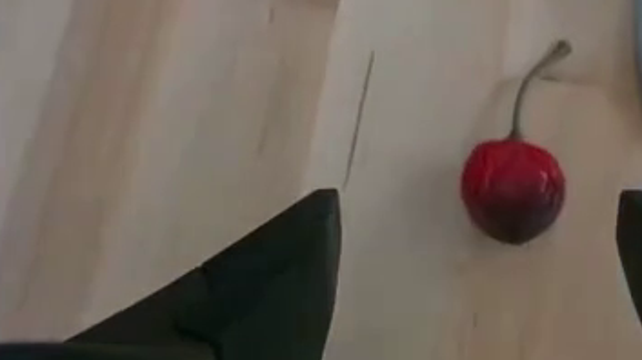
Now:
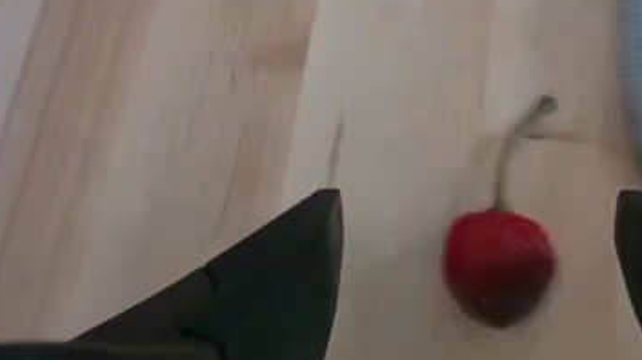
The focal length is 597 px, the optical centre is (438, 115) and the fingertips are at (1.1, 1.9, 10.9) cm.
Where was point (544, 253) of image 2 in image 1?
[555, 179]
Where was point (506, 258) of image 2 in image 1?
[520, 182]
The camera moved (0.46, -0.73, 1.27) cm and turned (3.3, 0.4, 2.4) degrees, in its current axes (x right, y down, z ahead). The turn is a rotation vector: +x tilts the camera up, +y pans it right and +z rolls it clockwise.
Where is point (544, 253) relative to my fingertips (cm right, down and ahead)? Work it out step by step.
Match in image 1: (555, 179)
Lens distortion: small
Without the rotation = (555, 179) rotated by (-3.3, -0.4, -2.4) degrees = (555, 209)
Shift in y = 209 - 253 = -44 px
Pixels from centre = 209 - 115 = 94 px
Depth = (focal length * move down - pixels from centre * move ahead) / shift = (597 * (-0.73) - 94 * 1.27) / (-44) = (-435.81 - 119.38) / (-44) = -555.19 / (-44) = 12.6 cm
Right of the camera = (x - centre x) * depth / focal length = (544 - 438) * 12.6 / 597 = 2.2 cm
Down from the camera = (y - centre y) * depth / focal length = (253 - 115) * 12.6 / 597 = 2.9 cm
Offset = (right, down, depth) - fingertips = (2.2, 2.9, 12.6) - (1.1, 1.9, 10.9) = (1.1, 1.0, 1.7) cm
Between the fingers? maybe
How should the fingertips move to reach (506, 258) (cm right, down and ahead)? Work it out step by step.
Match in image 1: (520, 182)
Lens distortion: small
Without the rotation = (520, 182) rotated by (-3.3, -0.4, -2.4) degrees = (520, 214)
Shift in y = 214 - 258 = -44 px
Pixels from centre = 214 - 115 = 99 px
Depth = (focal length * move down - pixels from centre * move ahead) / shift = (597 * (-0.73) - 99 * 1.27) / (-44) = (-435.81 - 125.73) / (-44) = -561.54 / (-44) = 12.8 cm
Right of the camera = (x - centre x) * depth / focal length = (506 - 438) * 12.8 / 597 = 1.5 cm
Down from the camera = (y - centre y) * depth / focal length = (258 - 115) * 12.8 / 597 = 3.1 cm
Offset = (right, down, depth) - fingertips = (1.5, 3.1, 12.8) - (1.1, 1.9, 10.9) = (0.4, 1.2, 1.9) cm
Between the fingers? no
